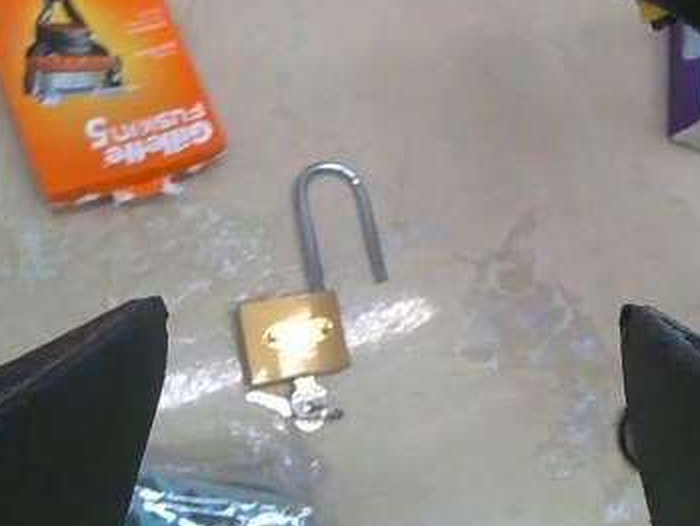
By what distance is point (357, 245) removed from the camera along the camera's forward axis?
0.48 m

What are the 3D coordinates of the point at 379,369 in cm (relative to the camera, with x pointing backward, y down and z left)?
(-46.5, 6.1, -1.8)

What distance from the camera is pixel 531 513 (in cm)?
46.7

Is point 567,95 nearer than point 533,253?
No

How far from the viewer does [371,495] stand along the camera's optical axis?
1.457ft

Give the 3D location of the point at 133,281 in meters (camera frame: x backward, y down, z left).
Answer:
(-0.439, 0.009, 0.116)

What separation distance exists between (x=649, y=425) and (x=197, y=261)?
0.35 meters

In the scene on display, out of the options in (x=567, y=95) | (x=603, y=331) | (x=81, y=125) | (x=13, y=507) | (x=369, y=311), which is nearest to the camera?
(x=13, y=507)

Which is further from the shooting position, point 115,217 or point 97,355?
point 115,217

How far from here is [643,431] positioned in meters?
0.13

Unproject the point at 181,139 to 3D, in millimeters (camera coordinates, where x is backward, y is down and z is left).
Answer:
(-443, -70, 94)

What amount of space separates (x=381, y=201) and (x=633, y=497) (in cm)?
24.5

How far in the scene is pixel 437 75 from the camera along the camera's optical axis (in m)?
0.53

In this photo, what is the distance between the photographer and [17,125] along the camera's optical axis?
421 millimetres

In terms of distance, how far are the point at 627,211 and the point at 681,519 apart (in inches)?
18.29

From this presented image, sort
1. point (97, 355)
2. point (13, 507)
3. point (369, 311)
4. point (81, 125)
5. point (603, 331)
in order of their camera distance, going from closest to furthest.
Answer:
1. point (13, 507)
2. point (97, 355)
3. point (81, 125)
4. point (369, 311)
5. point (603, 331)

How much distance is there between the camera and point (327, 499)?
43.7 cm

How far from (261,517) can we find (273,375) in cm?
8.2

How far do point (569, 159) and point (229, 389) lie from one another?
0.28 m

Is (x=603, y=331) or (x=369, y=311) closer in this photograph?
(x=369, y=311)

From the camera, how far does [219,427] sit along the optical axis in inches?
16.96

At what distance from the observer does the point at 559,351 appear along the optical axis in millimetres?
500

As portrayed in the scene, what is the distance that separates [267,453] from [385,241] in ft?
0.47
